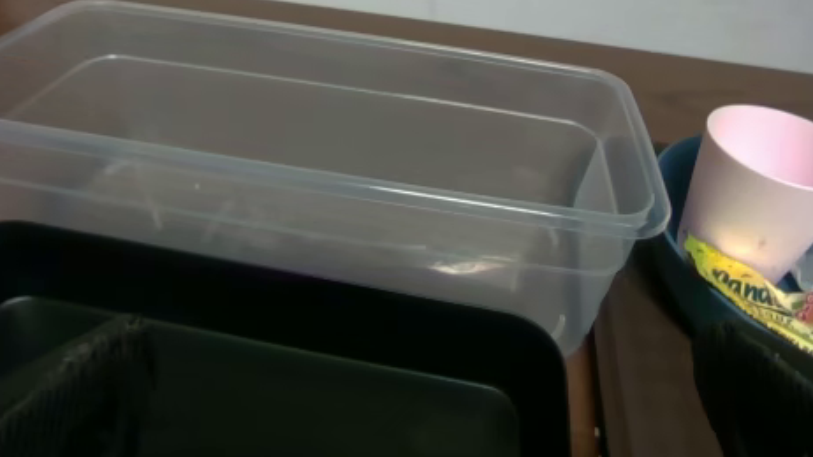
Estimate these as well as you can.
Suppose the pale-pink cup stays put and the gripper edges left from the camera's view. Does the gap between them shrink?
=> no
Suppose the pale-pink cup and a cup placed at the exact middle of the image trade positions. Which way does the cup travel, left or right?
=> right
